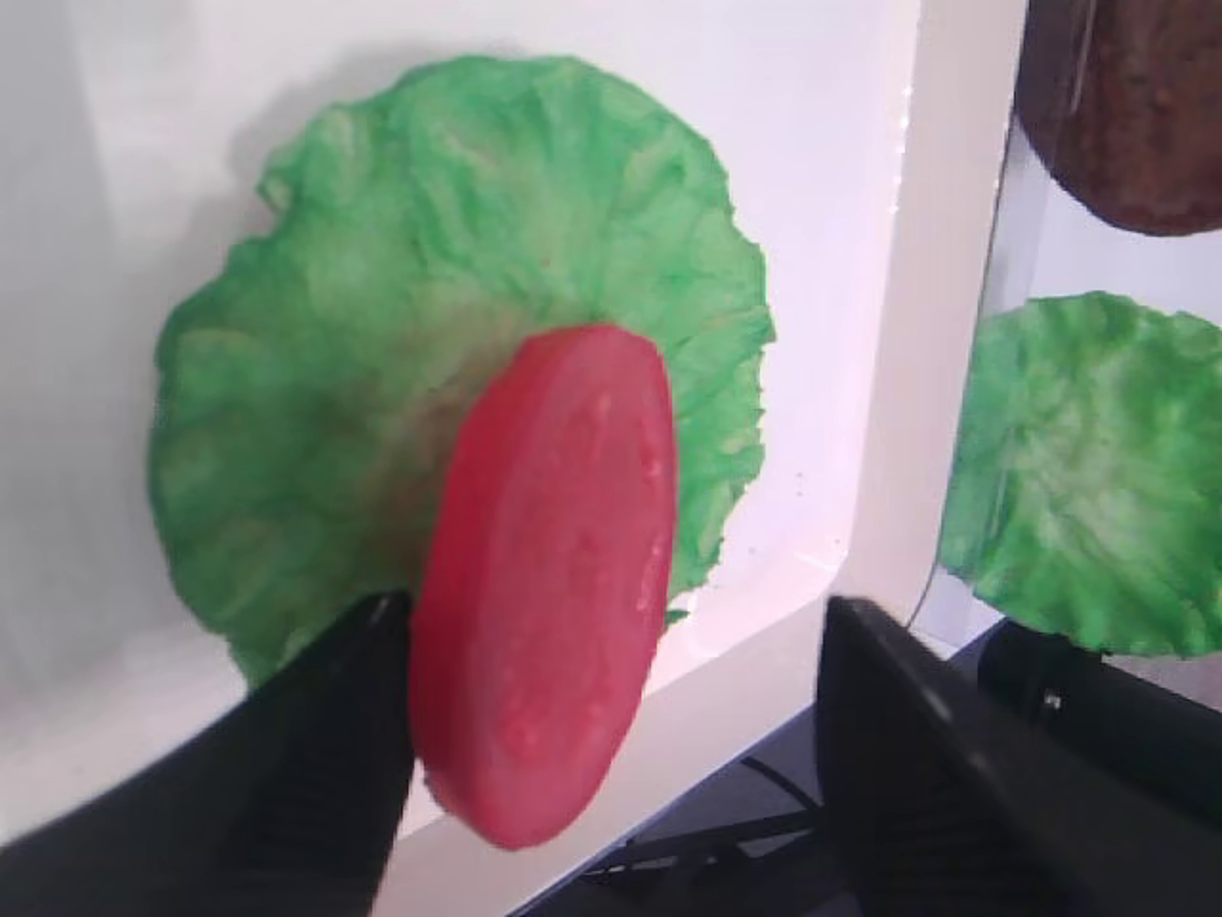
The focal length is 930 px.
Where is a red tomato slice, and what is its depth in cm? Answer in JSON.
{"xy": [537, 619], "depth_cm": 11.8}
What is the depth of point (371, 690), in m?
0.099
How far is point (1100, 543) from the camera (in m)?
0.302
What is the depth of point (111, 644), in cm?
14.1
